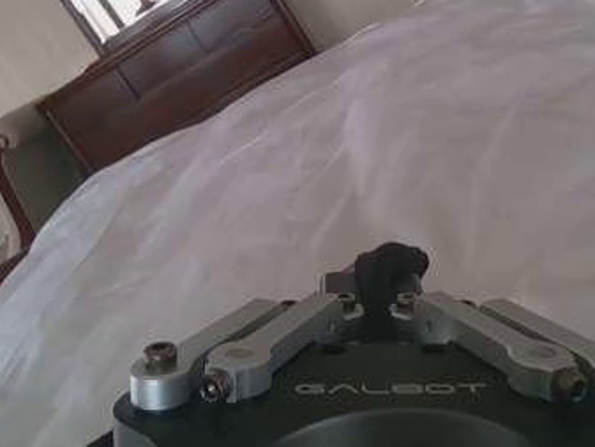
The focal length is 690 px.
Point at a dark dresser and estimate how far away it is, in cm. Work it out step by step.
Pixel: (232, 36)
Edges: (64, 137), (285, 5)
Span in pixels = sqrt((285 - 64)^2 + (137 - 5)^2) = 257 px
Real span: about 112.2 cm
Depth = focal length * real span / span in pixels = 690 * 112.2 / 257 = 301.2 cm
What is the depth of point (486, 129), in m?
0.55
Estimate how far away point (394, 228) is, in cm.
49.6
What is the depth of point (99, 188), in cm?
139.6
